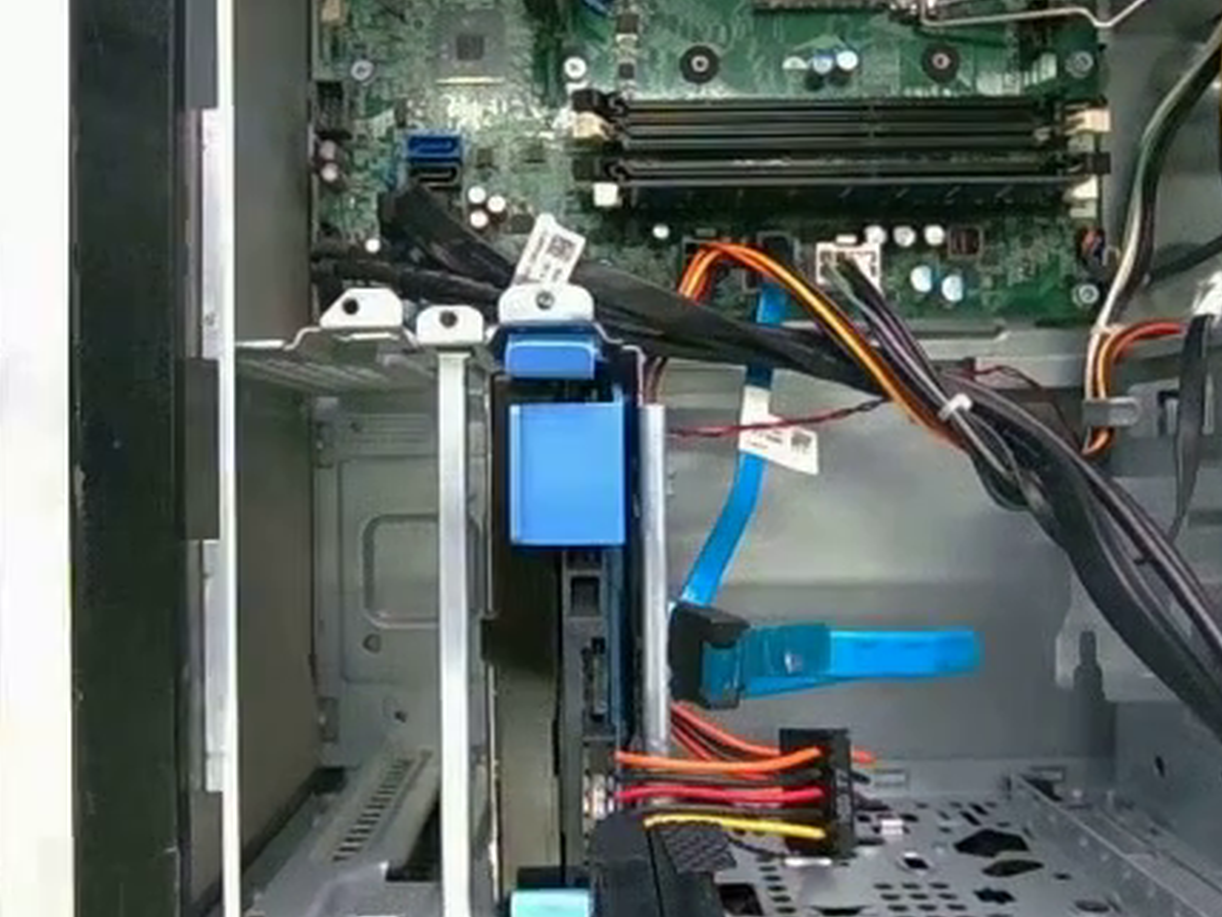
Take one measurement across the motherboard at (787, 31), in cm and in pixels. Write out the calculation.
Actual size ≈ 24.1 cm
Edges: (318, 31), (1097, 31)
Size in the image = 1097 - 318 = 779 px
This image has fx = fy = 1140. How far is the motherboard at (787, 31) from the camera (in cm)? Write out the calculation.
Distance from the camera = focal length × actual size / size in the image = 1140 × 24.1 / 779 = 35.3 cm
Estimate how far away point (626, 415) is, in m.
0.213
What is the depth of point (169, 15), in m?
0.194
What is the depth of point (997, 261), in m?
0.348
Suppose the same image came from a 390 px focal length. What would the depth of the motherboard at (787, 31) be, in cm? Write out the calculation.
Distance from the camera = focal length × actual size / size in the image = 390 × 24.1 / 779 = 12.1 cm
